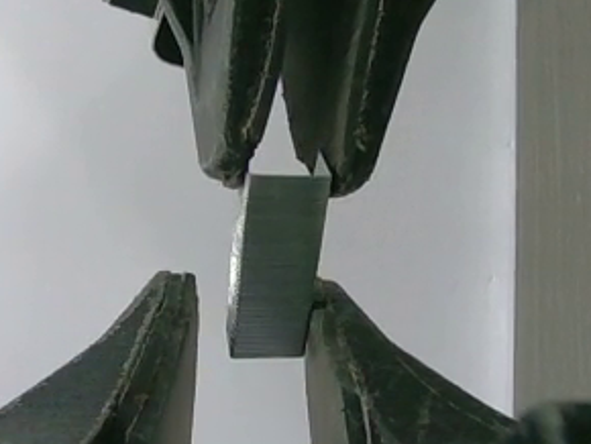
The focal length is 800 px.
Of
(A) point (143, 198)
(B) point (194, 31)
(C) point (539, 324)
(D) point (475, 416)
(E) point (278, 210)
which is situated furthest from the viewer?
(A) point (143, 198)

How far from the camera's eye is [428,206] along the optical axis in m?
0.696

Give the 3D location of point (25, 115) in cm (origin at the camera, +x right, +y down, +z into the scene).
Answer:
(-22.4, -8.9, 65.4)

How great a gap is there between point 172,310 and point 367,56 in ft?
0.160

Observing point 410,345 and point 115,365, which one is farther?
point 410,345

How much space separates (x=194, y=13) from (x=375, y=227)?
1.785 feet

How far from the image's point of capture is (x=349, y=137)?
11.9cm

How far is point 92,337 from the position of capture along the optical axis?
0.635m

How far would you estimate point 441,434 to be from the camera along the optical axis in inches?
3.01

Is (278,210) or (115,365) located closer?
(115,365)

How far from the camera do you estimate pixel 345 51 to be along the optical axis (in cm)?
12.4

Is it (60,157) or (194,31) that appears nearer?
(194,31)

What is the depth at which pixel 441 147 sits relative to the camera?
70.6cm

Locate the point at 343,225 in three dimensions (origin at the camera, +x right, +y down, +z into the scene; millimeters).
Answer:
(40, 2, 681)

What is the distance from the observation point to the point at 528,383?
62.4cm

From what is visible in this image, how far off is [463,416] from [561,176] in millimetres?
545

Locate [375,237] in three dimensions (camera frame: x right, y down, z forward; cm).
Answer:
(6.8, 1.3, 68.4)

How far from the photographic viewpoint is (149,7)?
24.5 centimetres

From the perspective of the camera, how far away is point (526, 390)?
2.056 ft

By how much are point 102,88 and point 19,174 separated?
0.325ft

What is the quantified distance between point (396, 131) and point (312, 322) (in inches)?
23.24

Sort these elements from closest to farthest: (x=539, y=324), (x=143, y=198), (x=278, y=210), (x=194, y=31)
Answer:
(x=278, y=210), (x=194, y=31), (x=539, y=324), (x=143, y=198)
